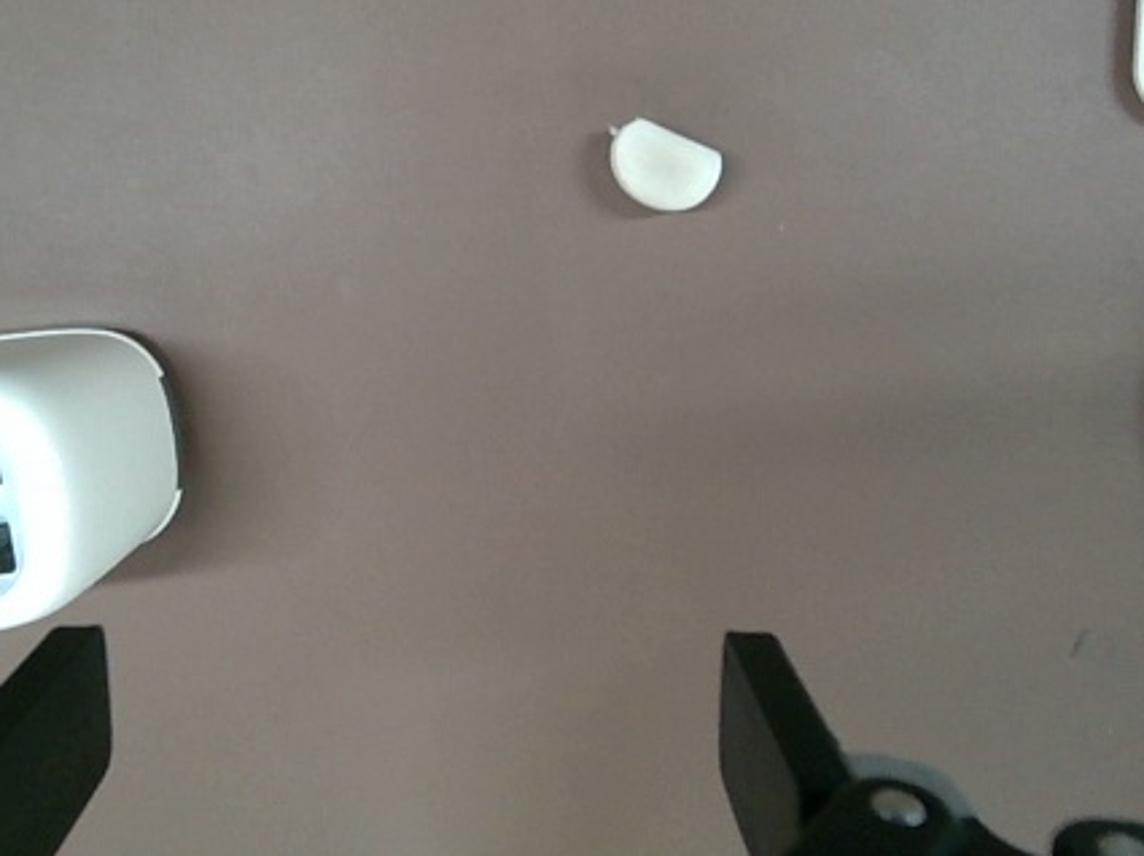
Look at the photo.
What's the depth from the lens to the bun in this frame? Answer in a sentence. It's about 0.597 metres away.
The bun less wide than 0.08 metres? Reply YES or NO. YES
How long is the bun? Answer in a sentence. It measures roughly 0.065 metres.
